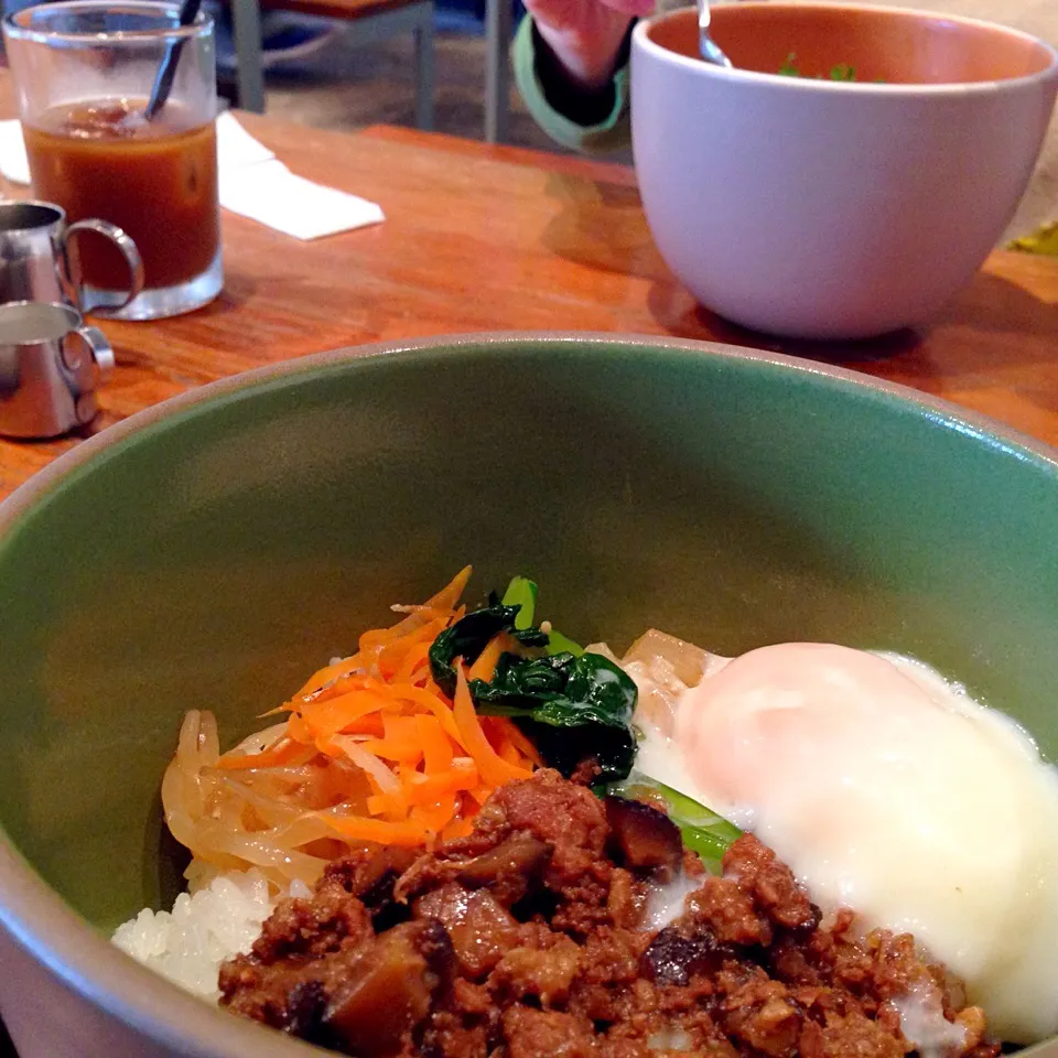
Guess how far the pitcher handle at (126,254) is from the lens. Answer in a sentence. It's roughly 593 millimetres from the lens.
